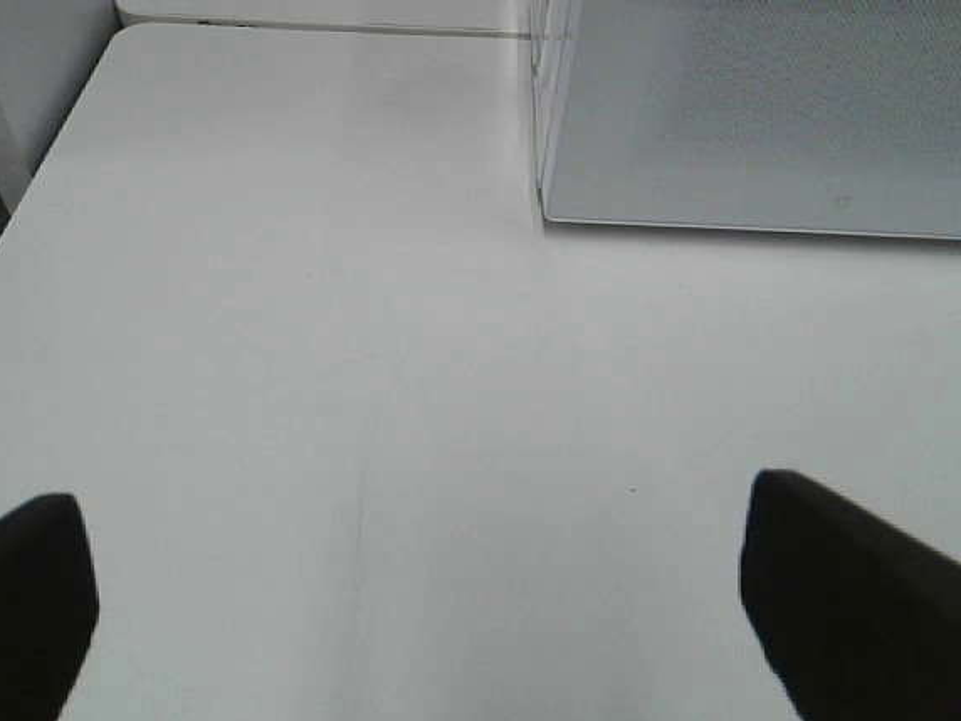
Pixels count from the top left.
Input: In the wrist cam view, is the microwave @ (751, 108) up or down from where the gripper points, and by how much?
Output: 42 millimetres up
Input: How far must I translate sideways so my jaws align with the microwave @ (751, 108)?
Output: 187 millimetres right
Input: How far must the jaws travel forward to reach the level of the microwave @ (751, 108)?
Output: 374 millimetres
